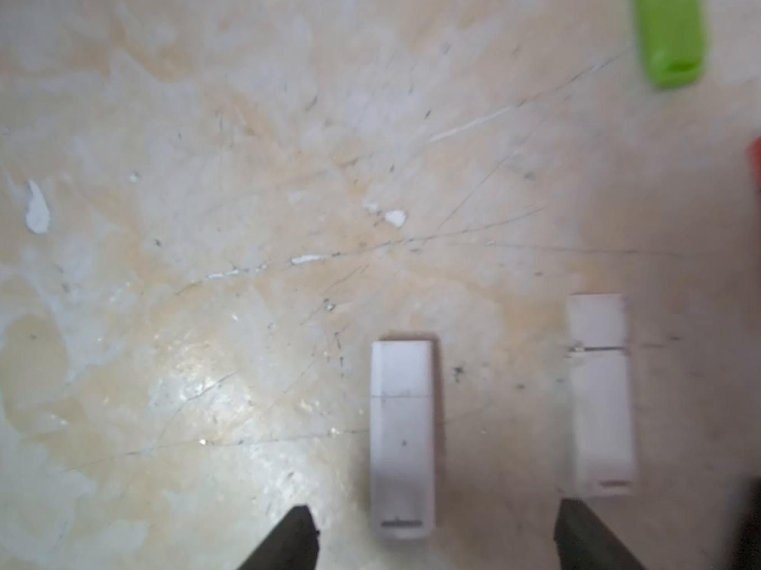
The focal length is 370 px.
Tell me whether the white USB drive at (403,439) sits left of the fingers. Return a boolean.
=> true
Tell me whether the jaws would still fall short of the white USB drive at (403,439) once pushed 0.013m along their axis. Return a boolean.
=> true
In the end effector's frame, what's the up/down move from the current aim to the white USB drive at (403,439)? Tell me briefly.
=> 0.002m up in the wrist view.
